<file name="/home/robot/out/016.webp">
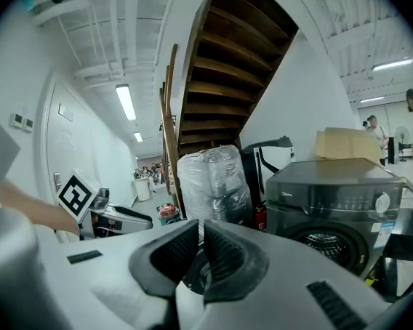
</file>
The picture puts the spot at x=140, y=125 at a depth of 3.21 metres.
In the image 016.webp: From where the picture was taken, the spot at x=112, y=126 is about 2.27 metres away.
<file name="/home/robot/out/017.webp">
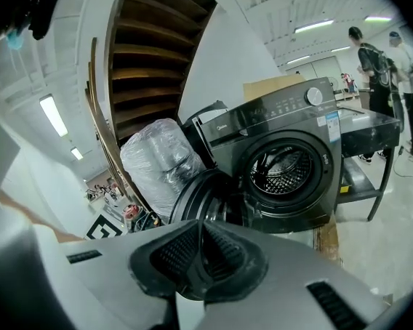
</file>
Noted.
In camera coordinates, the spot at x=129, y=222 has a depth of 1.07 metres.
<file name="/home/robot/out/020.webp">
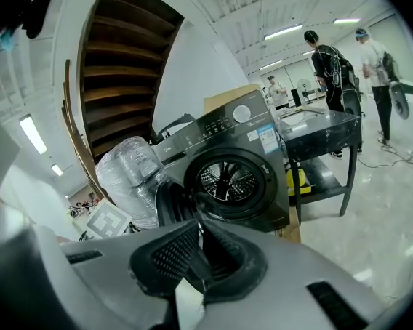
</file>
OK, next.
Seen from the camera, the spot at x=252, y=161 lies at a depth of 0.46 metres.
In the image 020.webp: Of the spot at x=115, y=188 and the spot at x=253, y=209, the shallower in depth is the spot at x=253, y=209.
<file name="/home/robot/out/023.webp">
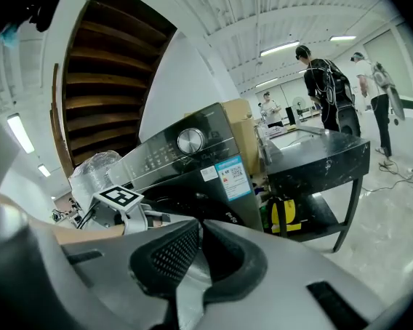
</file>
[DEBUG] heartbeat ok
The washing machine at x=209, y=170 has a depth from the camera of 0.28 metres.
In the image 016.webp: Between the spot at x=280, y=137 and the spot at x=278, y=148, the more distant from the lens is the spot at x=280, y=137.
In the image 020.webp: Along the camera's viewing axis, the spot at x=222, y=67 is 1.21 metres out.
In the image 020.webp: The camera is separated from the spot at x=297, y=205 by 0.66 metres.
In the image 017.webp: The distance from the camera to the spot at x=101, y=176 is 3.69 metres.
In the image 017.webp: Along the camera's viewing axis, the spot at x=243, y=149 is 0.47 metres out.
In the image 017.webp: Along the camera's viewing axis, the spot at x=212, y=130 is 0.49 metres out.
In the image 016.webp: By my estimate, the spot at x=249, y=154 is 1.39 metres from the camera.
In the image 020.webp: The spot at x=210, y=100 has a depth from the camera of 1.01 metres.
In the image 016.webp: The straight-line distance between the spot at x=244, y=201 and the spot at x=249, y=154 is 0.66 metres.
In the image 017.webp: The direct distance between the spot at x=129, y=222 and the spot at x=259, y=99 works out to 1.61 metres.
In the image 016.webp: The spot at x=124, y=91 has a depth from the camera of 1.20 metres.
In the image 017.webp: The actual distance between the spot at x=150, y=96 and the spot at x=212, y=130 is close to 1.34 metres.
